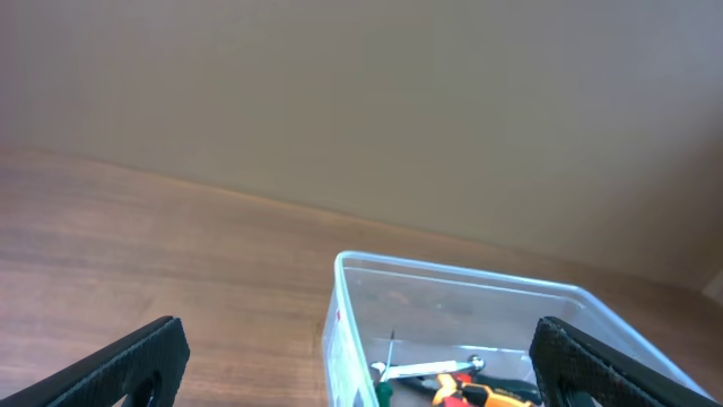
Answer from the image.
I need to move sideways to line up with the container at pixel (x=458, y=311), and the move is 0.103 meters right.
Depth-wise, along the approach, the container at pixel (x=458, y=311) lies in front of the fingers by 0.233 meters.
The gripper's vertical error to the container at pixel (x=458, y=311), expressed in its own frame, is 0.205 meters down.
